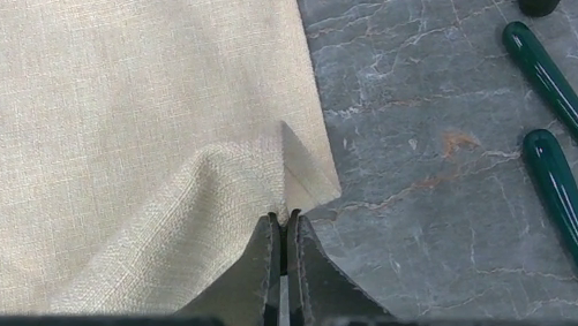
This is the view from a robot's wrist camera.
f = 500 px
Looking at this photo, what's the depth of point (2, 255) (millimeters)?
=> 219 mm
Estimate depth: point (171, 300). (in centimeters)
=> 20.6 cm
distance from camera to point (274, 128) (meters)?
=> 0.234 m
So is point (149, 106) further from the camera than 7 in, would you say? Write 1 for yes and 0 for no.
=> 1
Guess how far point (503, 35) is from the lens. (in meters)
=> 0.246 m
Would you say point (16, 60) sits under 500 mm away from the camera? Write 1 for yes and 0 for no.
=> 1
